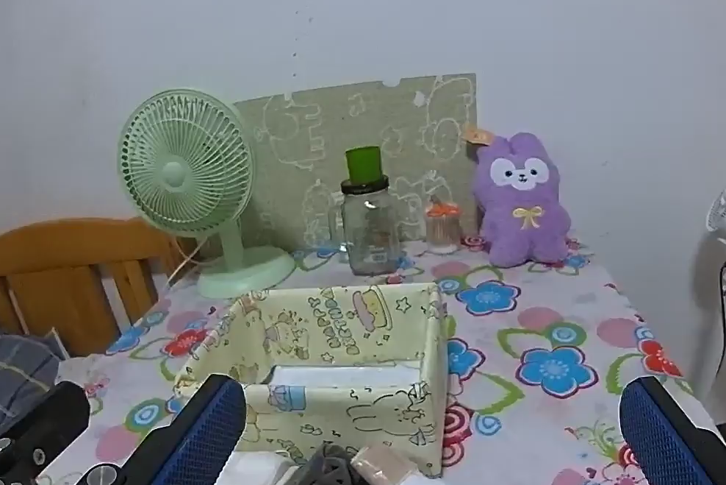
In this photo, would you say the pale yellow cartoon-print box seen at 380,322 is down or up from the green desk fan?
down
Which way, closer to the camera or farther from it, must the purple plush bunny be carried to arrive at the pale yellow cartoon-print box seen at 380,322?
closer
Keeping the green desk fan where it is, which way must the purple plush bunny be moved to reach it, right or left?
left
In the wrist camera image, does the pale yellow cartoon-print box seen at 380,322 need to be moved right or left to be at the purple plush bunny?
right
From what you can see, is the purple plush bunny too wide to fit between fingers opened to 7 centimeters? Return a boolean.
True
